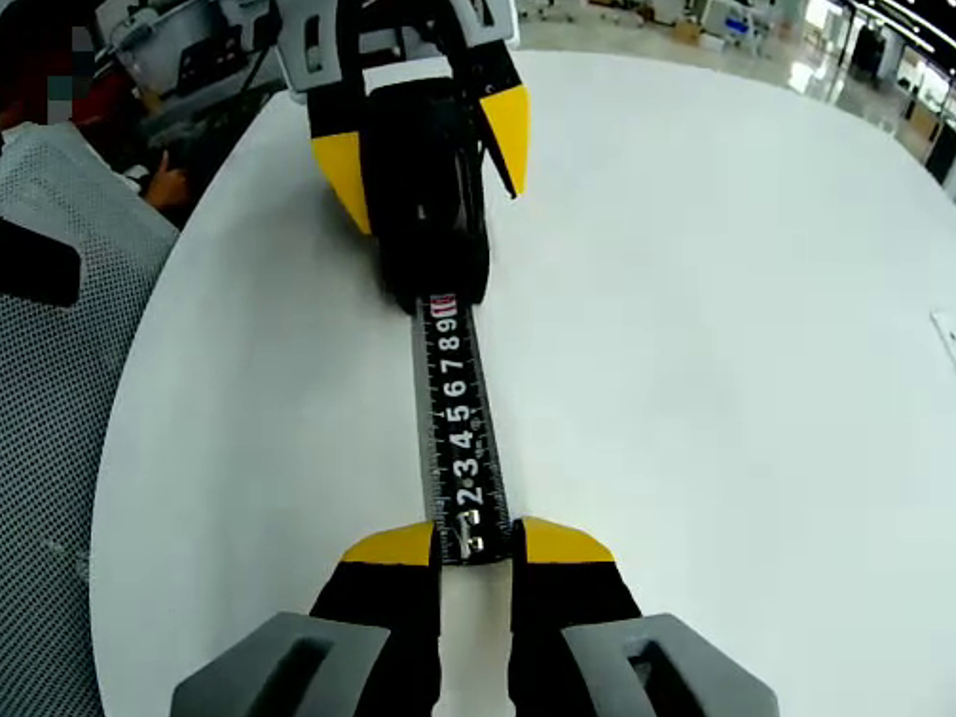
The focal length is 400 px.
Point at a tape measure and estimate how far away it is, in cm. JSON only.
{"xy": [463, 477], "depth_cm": 12.6}
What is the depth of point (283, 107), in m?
0.36
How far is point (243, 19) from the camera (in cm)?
72.7
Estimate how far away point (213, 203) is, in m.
0.26
